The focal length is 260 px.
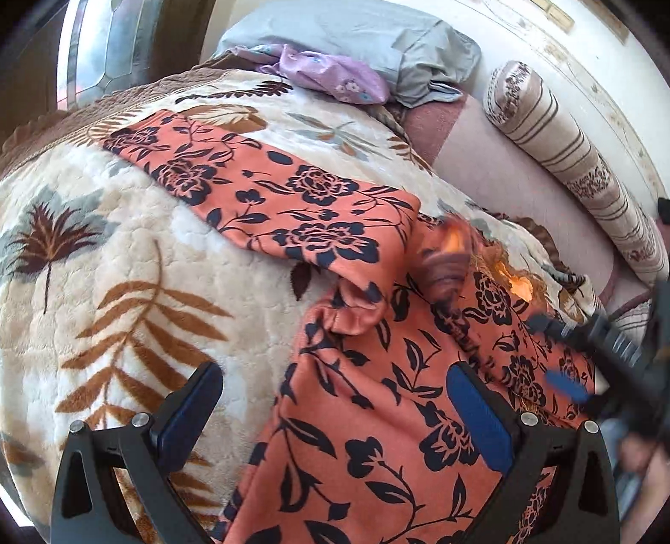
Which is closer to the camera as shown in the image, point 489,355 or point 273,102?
point 489,355

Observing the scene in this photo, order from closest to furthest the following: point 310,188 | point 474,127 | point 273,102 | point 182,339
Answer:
point 182,339
point 310,188
point 273,102
point 474,127

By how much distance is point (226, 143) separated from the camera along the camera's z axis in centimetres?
25.4

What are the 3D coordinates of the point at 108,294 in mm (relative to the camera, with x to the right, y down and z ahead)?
(-136, 11, 113)

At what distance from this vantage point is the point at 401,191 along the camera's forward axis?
0.25 meters

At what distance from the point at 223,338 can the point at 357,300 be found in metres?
0.08

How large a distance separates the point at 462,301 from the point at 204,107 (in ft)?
1.41

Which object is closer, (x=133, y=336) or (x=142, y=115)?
(x=133, y=336)

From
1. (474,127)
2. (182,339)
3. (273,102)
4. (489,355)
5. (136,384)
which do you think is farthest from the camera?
(474,127)

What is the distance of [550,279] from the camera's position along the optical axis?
411 mm

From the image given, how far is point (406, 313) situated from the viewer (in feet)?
0.66

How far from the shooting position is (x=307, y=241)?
161 millimetres

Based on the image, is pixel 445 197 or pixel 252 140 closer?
pixel 252 140

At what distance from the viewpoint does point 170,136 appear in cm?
23.4

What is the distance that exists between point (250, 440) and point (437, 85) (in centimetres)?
64.4

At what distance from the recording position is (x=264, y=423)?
11.7 centimetres

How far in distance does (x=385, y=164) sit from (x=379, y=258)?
0.922 ft

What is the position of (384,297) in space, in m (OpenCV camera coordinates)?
(0.027, 0.014, 0.141)

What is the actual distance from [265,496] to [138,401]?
74mm

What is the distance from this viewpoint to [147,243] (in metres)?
0.15

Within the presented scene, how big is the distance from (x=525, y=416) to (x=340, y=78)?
1.691 feet

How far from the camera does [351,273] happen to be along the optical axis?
0.14 metres

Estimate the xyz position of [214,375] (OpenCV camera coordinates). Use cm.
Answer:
(-5.1, 4.3, 9.6)
